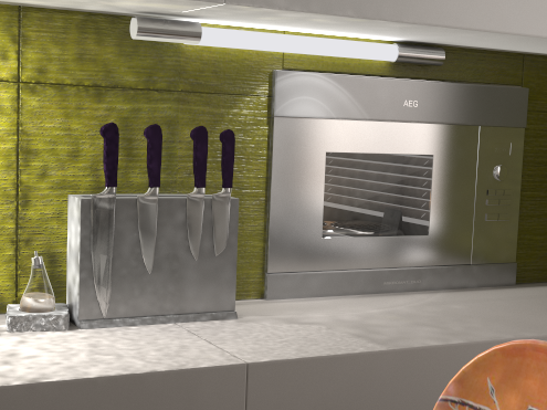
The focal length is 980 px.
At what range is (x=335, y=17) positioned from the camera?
167 centimetres

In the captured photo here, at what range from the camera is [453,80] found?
218 centimetres

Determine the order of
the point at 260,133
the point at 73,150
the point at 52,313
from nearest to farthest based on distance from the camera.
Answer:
the point at 52,313 → the point at 73,150 → the point at 260,133

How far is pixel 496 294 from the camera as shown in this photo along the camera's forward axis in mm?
2172

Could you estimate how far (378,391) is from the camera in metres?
1.60

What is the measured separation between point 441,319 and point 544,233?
607mm

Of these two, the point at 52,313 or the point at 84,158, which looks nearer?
the point at 52,313

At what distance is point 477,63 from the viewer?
7.24ft

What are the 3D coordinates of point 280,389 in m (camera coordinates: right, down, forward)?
(0.01, 0.29, 1.52)

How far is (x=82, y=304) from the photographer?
1686mm

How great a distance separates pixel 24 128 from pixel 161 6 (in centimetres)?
35

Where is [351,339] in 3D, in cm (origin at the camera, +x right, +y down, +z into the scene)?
(13, 23, 167)

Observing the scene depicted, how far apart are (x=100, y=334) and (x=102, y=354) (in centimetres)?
14

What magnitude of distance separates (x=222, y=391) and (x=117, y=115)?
614 mm

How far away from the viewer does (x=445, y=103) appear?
2.16 metres

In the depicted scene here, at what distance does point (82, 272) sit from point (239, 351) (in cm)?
32

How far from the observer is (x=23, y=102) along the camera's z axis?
176cm

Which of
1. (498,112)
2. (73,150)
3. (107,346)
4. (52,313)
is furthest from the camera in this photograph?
(498,112)

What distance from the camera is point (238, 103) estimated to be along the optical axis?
1946mm

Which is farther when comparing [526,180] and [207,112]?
[526,180]

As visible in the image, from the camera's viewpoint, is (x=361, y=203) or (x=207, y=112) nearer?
(x=207, y=112)

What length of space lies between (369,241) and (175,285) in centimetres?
52

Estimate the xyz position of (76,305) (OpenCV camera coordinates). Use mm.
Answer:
(-337, 173, 1694)
